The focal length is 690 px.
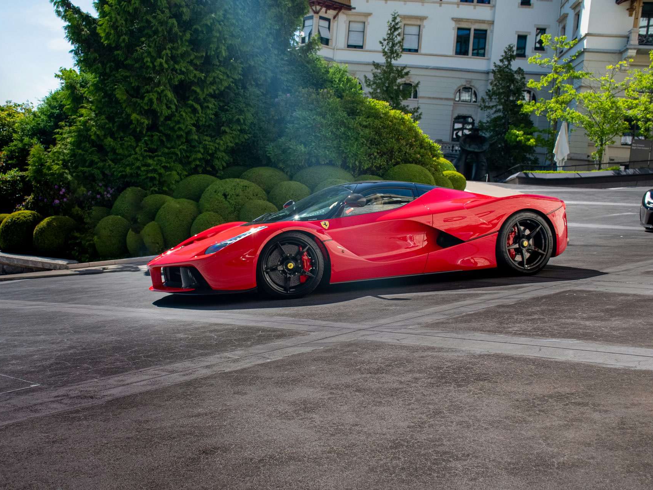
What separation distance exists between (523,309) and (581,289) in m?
1.34

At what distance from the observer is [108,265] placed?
43.4ft

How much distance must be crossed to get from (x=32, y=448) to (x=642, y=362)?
3650 millimetres

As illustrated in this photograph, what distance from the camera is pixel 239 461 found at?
10.1 ft

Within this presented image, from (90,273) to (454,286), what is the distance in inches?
277

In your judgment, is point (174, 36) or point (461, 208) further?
point (174, 36)

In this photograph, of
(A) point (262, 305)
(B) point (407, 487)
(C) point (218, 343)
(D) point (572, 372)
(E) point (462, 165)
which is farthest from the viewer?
(E) point (462, 165)

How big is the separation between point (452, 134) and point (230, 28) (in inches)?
1550

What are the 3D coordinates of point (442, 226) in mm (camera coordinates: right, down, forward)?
(1336, -210, 8032)

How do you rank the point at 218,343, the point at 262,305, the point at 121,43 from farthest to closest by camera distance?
the point at 121,43, the point at 262,305, the point at 218,343

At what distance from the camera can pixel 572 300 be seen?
679cm

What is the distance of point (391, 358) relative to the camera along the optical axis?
15.6 ft

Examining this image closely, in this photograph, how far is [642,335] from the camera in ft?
17.2

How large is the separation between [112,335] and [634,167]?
34.9 metres

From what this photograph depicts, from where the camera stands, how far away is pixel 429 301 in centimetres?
704

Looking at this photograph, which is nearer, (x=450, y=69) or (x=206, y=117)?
(x=206, y=117)

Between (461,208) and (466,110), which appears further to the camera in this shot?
(466,110)

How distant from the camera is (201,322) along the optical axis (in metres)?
6.44

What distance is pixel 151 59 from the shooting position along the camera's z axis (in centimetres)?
1612

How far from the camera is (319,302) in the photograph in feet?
23.7

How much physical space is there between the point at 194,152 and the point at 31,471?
14.0 metres

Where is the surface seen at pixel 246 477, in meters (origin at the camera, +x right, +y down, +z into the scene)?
(-0.34, 0.97, 2.90)

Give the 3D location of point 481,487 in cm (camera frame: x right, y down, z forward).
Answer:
(61, 96, 275)
